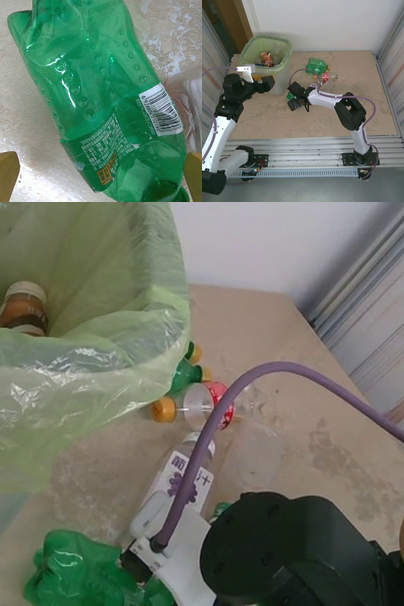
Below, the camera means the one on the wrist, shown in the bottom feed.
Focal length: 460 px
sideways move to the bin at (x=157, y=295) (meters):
0.011 to the left
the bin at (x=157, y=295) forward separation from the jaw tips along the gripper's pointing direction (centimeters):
11.9
